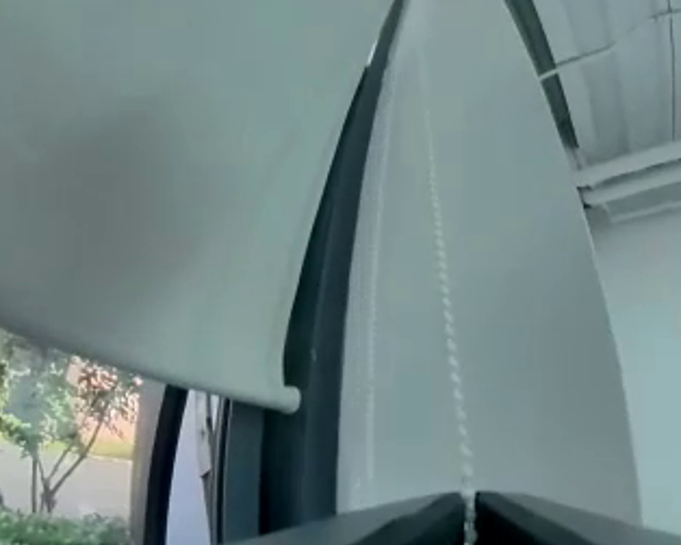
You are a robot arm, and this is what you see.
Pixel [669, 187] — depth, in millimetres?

Pixel [669, 187] sits about 1206 mm away.

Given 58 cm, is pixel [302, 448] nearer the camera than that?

Yes

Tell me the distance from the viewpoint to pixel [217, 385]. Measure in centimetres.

I'd estimate 23.3 cm.

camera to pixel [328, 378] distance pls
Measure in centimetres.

28.2 cm, roughly.

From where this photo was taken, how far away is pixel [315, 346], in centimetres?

Pixel [315, 346] sits about 28.8 cm away.

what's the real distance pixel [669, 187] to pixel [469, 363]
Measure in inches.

Close to 79.2 in.

